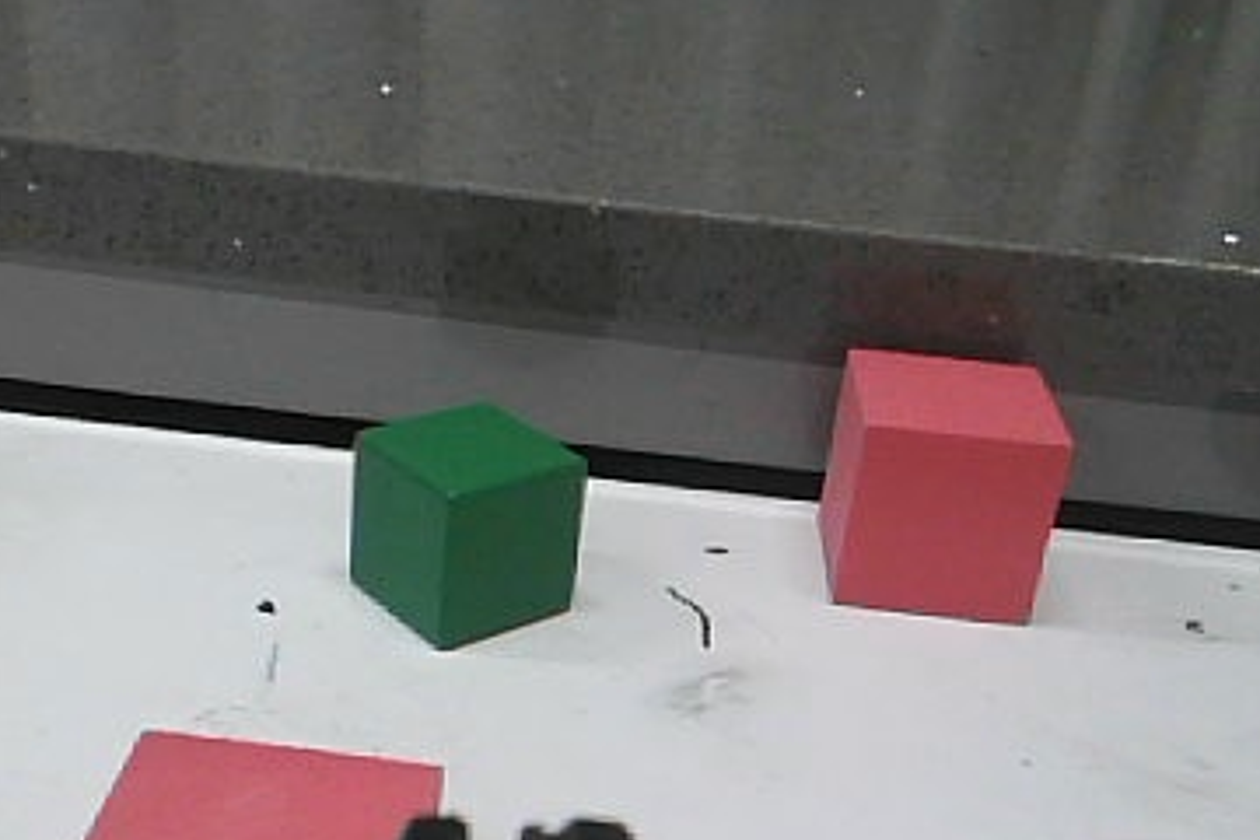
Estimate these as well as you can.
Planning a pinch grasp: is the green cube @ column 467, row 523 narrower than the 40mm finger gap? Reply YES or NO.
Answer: NO.
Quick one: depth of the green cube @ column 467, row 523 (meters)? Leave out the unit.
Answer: 0.464
